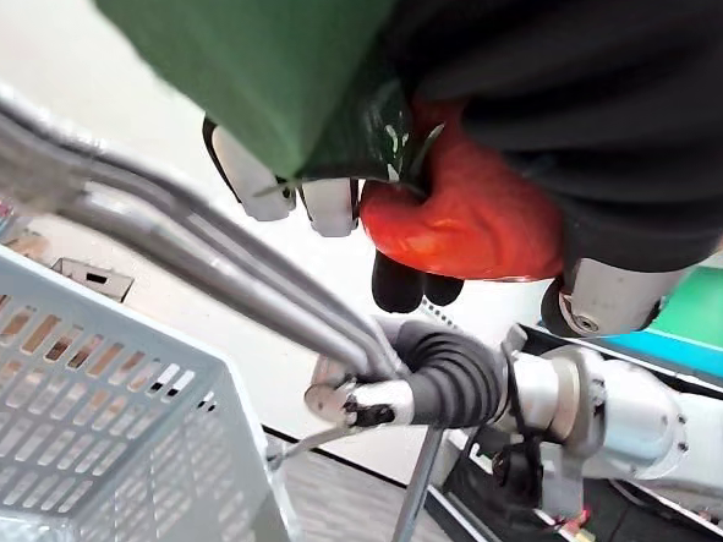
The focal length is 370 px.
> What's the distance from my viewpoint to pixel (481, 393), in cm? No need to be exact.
approx. 18 centimeters
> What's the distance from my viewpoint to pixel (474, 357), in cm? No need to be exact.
approx. 19 centimeters
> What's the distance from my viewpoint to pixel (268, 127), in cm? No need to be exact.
approx. 8 centimeters
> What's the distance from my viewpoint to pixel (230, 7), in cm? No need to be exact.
approx. 6 centimeters
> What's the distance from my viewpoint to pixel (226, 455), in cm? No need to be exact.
approx. 26 centimeters
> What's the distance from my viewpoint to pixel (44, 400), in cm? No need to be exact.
approx. 27 centimeters
